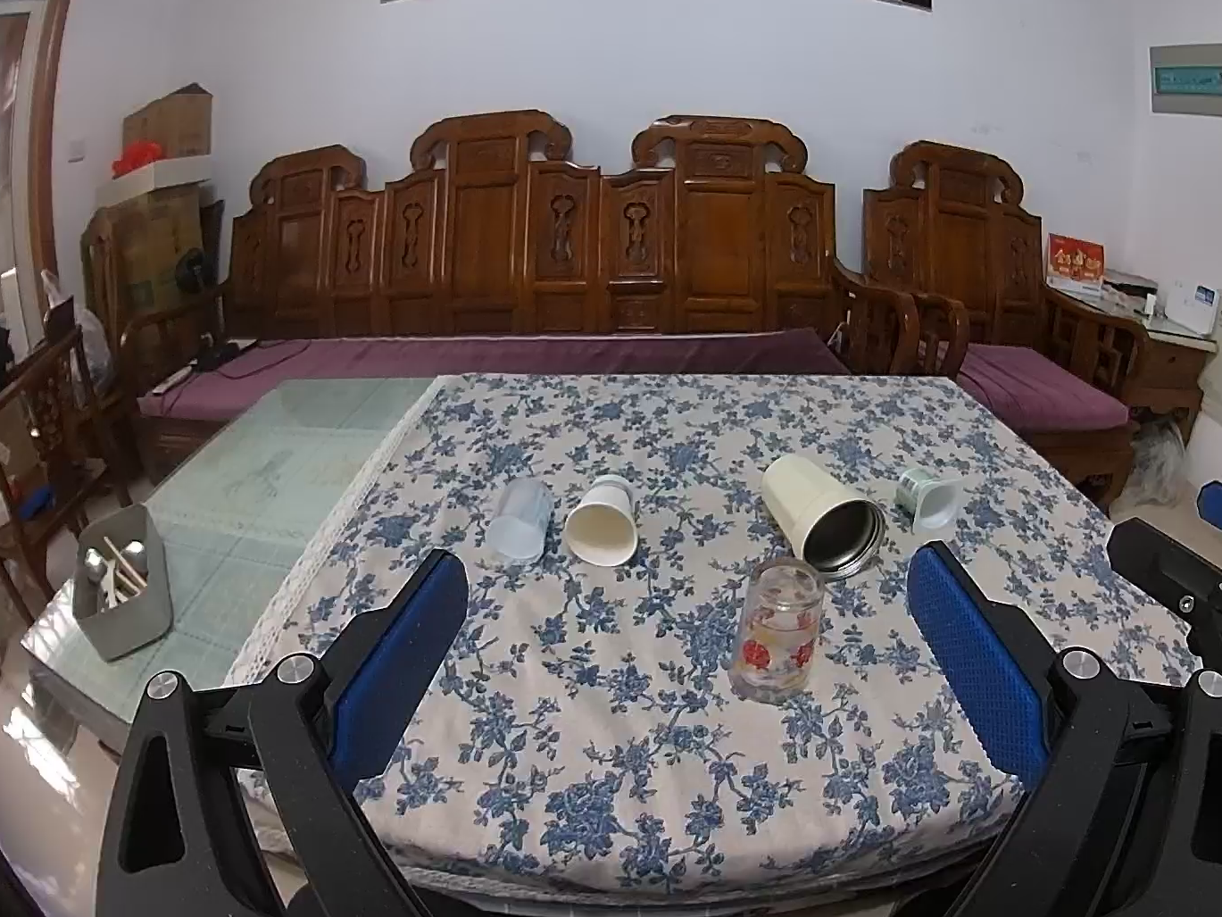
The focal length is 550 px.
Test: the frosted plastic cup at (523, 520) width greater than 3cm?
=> Yes
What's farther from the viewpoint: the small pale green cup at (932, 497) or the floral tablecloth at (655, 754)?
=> The small pale green cup
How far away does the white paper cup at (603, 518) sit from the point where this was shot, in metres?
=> 0.502m
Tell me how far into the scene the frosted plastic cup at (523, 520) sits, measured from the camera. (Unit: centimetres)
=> 49.9cm
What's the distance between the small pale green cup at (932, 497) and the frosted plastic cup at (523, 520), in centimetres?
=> 43.2cm
